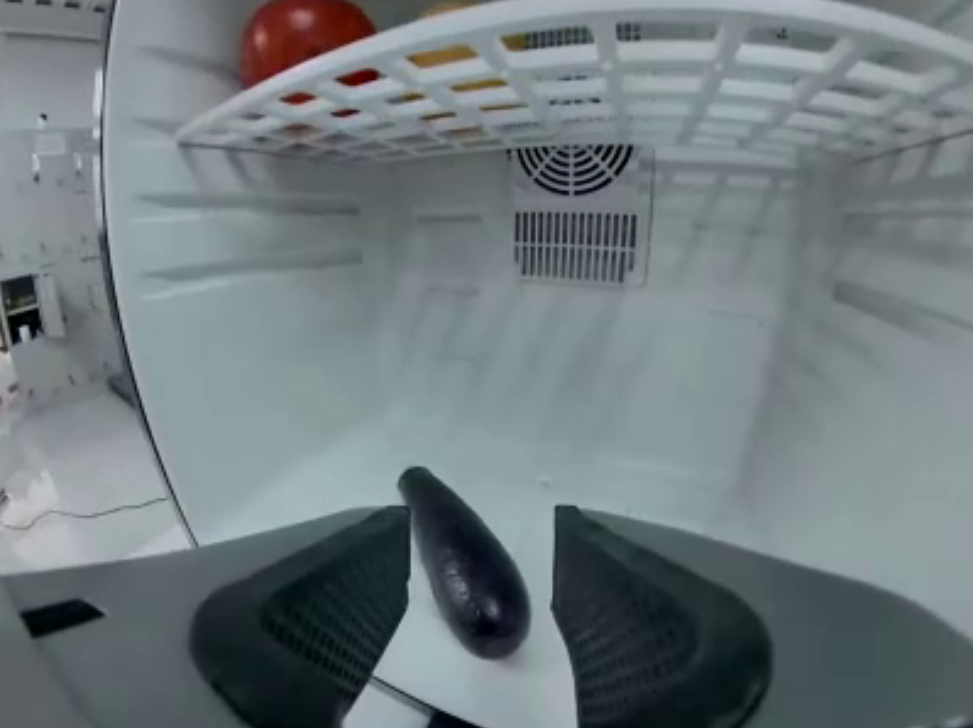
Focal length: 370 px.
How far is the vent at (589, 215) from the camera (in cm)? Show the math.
Physical size ~ 9.6 cm
Endpoints: (513, 217), (647, 214)
Apparent size = sqrt((647 - 513)**2 + (217 - 214)**2) = 134 px
Distance = focal length * physical size / apparent size = 370 * 9.6 / 134 = 26.5 cm
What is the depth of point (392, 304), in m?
0.329
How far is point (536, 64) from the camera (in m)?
0.102
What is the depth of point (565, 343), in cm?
27.7
